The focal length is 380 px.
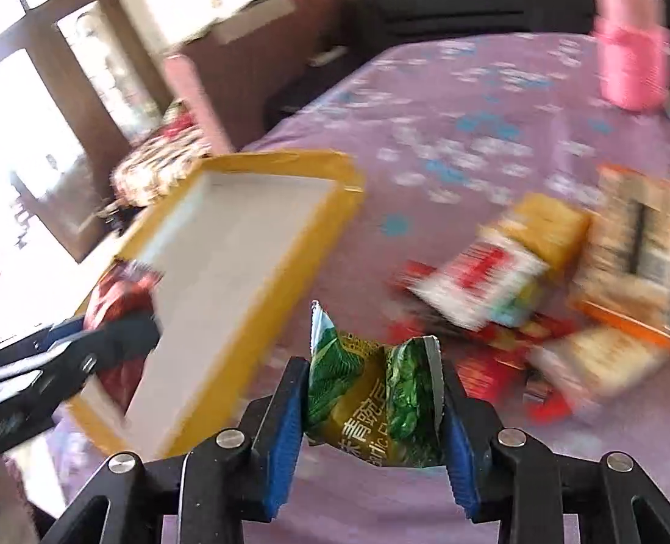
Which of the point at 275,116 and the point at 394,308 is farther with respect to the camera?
the point at 275,116

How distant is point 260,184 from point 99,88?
313.8 cm

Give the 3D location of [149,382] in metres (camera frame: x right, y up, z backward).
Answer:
(-0.161, -0.094, -0.285)

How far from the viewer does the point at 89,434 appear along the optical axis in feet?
0.698

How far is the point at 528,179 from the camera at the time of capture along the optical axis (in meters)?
0.286

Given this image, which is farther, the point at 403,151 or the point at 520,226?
the point at 403,151

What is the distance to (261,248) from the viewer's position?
0.349 metres

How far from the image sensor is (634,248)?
16.8 centimetres

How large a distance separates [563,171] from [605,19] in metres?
0.209

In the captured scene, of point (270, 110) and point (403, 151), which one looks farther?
point (270, 110)

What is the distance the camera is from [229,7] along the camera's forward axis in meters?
2.015

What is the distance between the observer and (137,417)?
26.2 centimetres

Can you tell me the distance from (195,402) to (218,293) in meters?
0.130

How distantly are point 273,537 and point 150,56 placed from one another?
11.943 ft

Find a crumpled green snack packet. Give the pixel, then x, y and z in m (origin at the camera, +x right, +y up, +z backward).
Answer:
[377, 401], at (0.011, -0.036, -0.101)

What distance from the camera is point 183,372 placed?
280 mm

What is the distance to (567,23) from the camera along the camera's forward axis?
36.70 inches

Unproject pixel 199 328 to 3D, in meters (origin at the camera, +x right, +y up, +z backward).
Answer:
(-0.117, -0.048, -0.307)

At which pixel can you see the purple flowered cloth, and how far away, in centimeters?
[480,145], 33.5 centimeters

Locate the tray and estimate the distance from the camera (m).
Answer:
[291,291], 0.281 m
